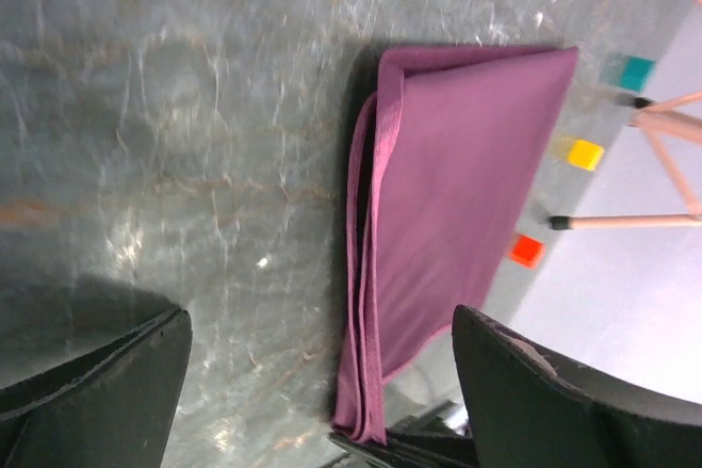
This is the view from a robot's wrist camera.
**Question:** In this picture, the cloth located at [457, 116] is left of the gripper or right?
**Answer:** right

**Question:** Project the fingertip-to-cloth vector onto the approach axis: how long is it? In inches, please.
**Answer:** about 4.6 inches

